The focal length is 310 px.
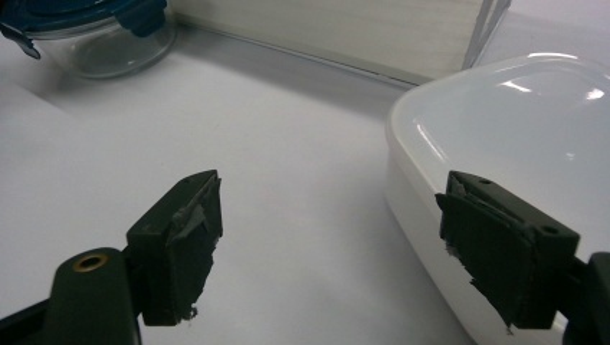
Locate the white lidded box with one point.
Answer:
[518,144]

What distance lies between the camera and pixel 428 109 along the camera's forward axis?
14.8 cm

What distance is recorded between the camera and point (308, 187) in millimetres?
206

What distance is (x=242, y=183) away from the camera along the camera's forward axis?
0.702ft

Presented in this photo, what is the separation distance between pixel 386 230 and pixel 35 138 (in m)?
0.30

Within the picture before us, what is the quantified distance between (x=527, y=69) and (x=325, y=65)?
0.544 ft

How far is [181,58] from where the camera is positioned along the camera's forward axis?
32.4cm

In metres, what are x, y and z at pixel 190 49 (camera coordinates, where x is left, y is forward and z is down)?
(0.122, 0.333, -0.131)

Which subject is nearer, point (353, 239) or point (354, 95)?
point (353, 239)

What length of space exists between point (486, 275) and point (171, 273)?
73 millimetres

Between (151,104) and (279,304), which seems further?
(151,104)

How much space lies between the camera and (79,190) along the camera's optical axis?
226 mm

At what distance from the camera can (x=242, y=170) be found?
221 mm

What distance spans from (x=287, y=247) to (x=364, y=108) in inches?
5.06

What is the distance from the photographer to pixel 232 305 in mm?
165

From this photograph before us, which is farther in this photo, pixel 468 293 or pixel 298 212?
pixel 298 212

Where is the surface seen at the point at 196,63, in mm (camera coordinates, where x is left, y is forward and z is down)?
(109, 315, -109)

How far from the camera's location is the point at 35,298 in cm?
17.9
